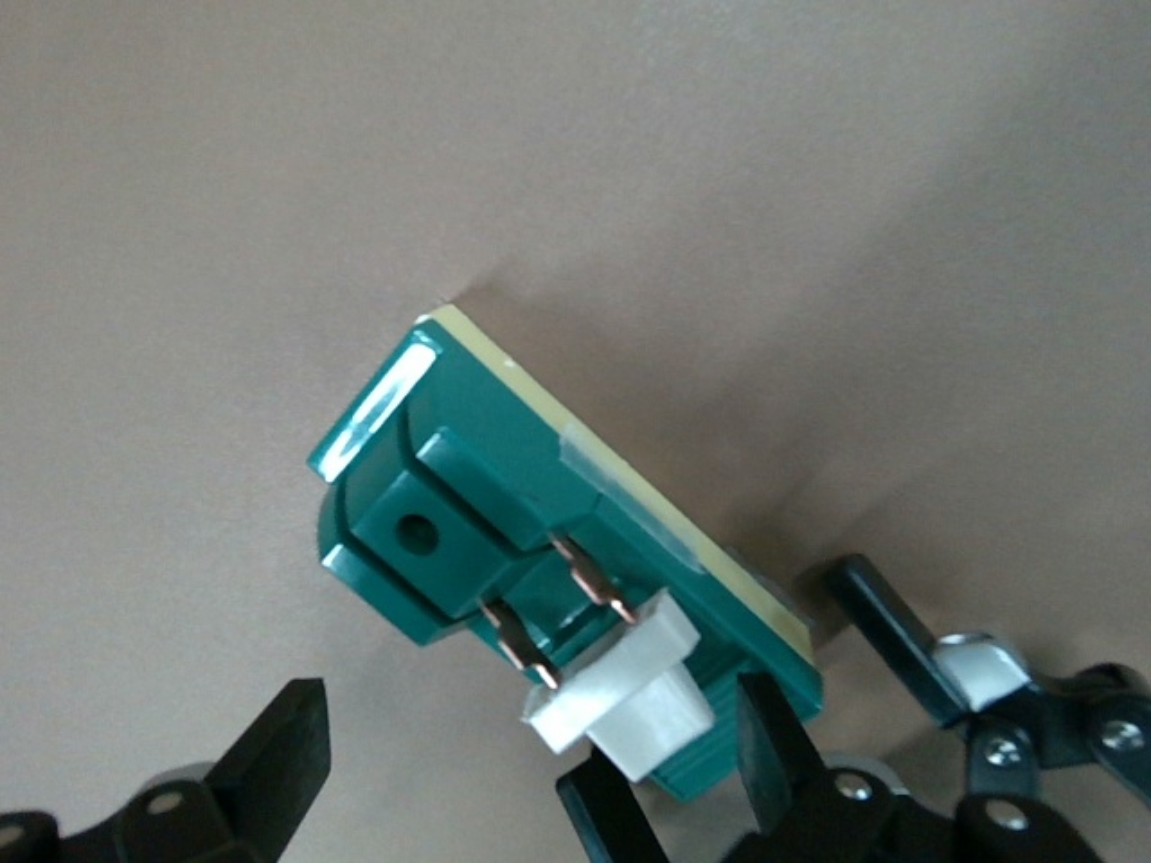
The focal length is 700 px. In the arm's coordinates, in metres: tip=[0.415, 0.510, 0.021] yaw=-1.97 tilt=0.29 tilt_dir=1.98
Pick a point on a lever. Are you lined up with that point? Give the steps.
Lever: pixel (628, 707)
Going straight down, the gripper lands at: (555, 632)
Gap right in the picture ≈ 0.025 m
Gap up in the picture ≈ 0.015 m (measured parallel to the ground, though from here the point appears below the landing spot)
Picture right, in the arm's axes = (cos(yaw), sin(yaw)) = (cos(-1.97), sin(-1.97)) = (-0.389, -0.921)
Picture up, in the arm's axes = (-sin(yaw), cos(yaw)) = (0.921, -0.389)
Move = gap right × picture right + gap up × picture up = 0.025 × (-0.389, -0.921) + 0.015 × (0.921, -0.389) = (0.004, -0.029) m
Goal = tip + move = (0.415, 0.510) + (0.004, -0.029) = (0.419, 0.481) m
Distance to move = √(0.004² + (-0.029)²) = 0.029 m
Lined up (within 0.02 m)? 0.029 ≥ 0.02, so no
